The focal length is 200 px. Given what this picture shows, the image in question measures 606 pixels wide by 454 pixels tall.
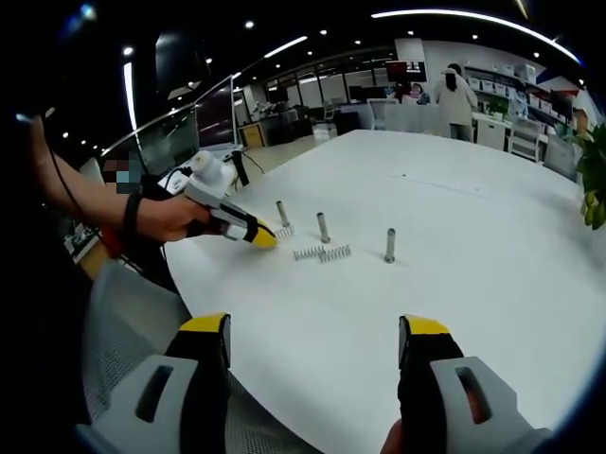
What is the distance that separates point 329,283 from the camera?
284mm

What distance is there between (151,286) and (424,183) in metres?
0.664

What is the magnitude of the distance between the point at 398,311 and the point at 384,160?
54.3 centimetres

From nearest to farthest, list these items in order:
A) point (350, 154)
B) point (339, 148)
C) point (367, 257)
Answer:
point (367, 257), point (350, 154), point (339, 148)

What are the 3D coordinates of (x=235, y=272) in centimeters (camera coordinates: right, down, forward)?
(-13.7, 7.6, 34.2)

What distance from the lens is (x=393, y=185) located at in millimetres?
469

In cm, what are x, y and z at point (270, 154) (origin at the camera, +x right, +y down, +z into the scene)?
(-89.0, -169.3, 413.4)

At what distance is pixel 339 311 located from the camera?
244mm

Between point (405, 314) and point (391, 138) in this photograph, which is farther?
point (391, 138)

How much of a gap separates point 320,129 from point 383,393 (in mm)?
5355

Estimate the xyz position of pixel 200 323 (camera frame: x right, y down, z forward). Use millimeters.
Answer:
(-51, 42, 75)

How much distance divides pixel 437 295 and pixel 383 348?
104mm

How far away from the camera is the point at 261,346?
0.221 m

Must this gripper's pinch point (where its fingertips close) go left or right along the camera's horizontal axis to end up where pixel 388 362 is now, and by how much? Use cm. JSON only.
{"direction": "right", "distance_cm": 8.2}

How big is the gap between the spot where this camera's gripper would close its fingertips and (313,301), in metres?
0.144

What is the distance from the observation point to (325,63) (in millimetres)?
4215

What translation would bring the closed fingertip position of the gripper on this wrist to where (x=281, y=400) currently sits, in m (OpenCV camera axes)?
(-0.036, 0.125, 0.035)

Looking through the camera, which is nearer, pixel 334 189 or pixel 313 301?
pixel 313 301

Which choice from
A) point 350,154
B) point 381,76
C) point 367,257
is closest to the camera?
point 367,257

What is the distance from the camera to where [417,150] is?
66.1cm

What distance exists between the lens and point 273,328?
9.47 inches

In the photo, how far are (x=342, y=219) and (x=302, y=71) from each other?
20.388 ft

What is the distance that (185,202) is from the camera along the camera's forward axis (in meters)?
0.256

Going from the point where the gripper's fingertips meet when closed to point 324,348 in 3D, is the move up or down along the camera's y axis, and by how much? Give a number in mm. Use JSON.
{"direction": "down", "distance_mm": 76}

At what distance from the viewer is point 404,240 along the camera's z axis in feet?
1.037

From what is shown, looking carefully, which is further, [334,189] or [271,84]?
[271,84]

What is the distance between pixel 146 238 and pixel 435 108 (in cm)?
152.2
